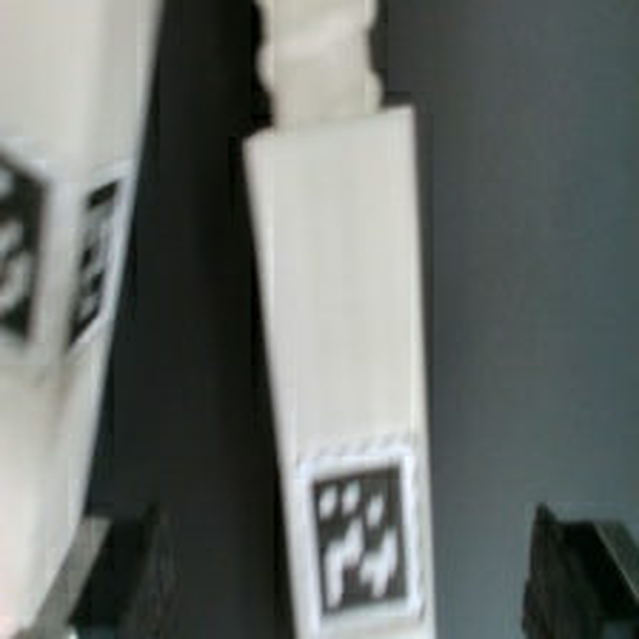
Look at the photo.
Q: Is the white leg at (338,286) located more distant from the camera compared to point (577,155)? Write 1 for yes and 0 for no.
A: 0
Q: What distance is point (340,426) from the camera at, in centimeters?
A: 9.9 cm
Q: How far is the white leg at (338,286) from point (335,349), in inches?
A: 0.3 in
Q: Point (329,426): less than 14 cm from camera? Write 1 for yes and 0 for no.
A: 1
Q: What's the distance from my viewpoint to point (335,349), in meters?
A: 0.097 m
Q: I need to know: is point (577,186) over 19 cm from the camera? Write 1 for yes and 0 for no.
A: 0
